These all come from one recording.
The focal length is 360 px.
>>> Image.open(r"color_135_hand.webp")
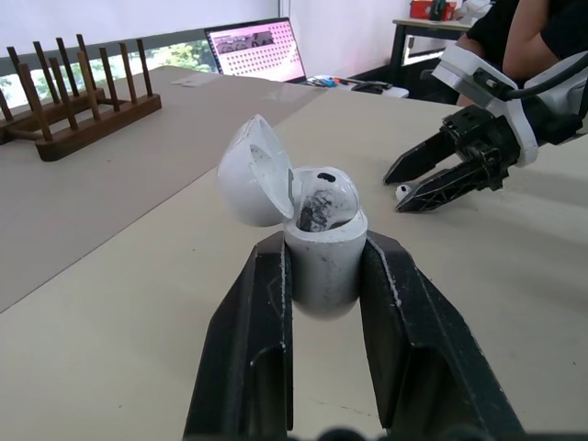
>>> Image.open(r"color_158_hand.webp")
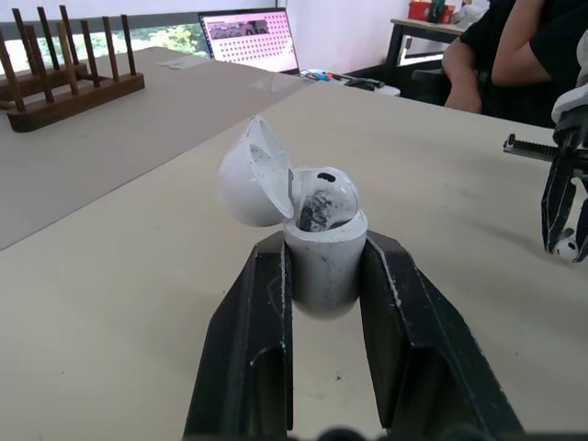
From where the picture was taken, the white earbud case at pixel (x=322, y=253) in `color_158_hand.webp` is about 0.080 m away.
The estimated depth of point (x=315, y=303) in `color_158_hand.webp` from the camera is 0.088 m.
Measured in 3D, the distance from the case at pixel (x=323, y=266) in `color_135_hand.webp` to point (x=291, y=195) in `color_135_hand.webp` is 0.019 m.
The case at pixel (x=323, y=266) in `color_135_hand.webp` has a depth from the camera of 0.082 m.
